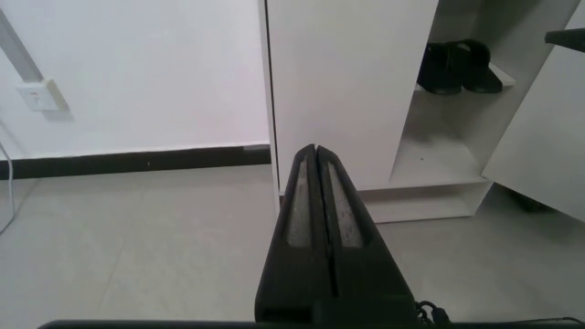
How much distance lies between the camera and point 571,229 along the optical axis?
65.0 cm

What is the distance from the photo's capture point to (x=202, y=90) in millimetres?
665

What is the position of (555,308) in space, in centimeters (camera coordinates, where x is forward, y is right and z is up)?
(52.3, 47.2, -25.3)

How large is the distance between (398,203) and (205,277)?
0.446m

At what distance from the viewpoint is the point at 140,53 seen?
0.608 metres

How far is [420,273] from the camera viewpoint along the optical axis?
573 mm

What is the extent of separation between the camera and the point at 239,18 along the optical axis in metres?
0.581

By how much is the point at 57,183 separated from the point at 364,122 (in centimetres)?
77.2

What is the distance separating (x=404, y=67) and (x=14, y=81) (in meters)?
0.770

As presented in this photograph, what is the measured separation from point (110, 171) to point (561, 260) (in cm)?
104.3

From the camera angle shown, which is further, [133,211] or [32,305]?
[133,211]

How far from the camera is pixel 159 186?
739 mm

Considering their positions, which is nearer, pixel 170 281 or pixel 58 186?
pixel 170 281

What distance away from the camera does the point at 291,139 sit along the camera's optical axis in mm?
488

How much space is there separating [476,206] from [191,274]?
61.5 centimetres

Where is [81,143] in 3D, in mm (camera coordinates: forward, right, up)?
(717, -510, 56)

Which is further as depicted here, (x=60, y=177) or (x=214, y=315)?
(x=60, y=177)

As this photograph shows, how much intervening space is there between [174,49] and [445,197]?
2.232 ft

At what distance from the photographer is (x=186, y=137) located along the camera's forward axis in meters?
0.733

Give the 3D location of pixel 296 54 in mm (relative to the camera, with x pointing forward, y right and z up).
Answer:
(401, 7, 152)

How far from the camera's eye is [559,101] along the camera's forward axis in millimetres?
446
